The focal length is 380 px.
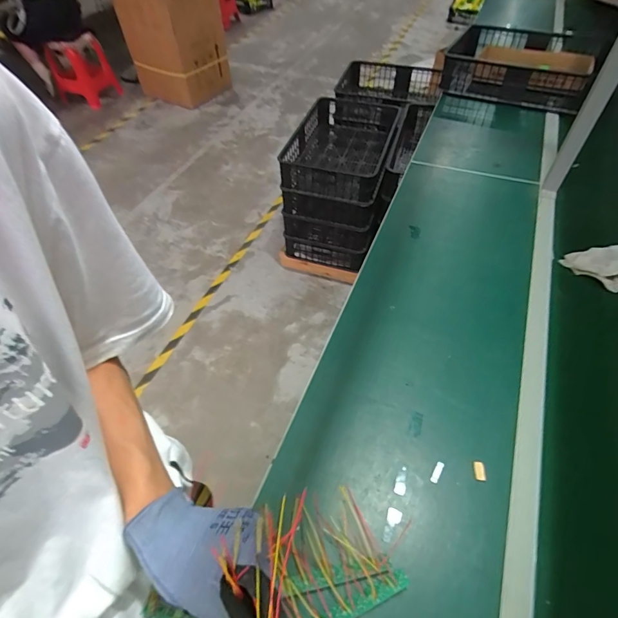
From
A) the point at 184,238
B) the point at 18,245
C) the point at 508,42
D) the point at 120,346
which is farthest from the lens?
the point at 184,238

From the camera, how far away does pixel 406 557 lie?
596 mm

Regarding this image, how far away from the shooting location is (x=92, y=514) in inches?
12.21

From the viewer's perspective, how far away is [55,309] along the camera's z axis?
9.88 inches

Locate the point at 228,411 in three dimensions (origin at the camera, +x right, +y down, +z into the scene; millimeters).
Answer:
(-331, 421, 1548)

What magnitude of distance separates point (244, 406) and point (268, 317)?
472 mm

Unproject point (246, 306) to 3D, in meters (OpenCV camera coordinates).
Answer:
(-0.311, -0.011, 1.893)

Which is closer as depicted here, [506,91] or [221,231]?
[506,91]

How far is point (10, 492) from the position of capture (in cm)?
25.5

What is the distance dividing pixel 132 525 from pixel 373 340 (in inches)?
25.03

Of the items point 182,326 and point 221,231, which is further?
point 221,231

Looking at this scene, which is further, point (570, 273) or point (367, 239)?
point (367, 239)

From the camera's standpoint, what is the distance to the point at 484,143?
1.352 metres

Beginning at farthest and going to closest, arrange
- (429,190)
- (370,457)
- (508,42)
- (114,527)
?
1. (508,42)
2. (429,190)
3. (370,457)
4. (114,527)

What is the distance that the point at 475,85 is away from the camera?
1.614 meters

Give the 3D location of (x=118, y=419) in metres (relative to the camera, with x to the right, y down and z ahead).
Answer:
(-0.179, 0.104, 0.356)

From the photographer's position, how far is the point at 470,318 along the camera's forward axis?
2.865 feet

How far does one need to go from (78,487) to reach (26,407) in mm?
91

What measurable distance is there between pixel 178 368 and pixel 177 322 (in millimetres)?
269

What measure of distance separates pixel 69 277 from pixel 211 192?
2.378 m

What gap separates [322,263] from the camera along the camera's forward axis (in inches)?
74.55

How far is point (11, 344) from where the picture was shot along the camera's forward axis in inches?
8.68

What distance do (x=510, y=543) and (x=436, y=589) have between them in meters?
0.139
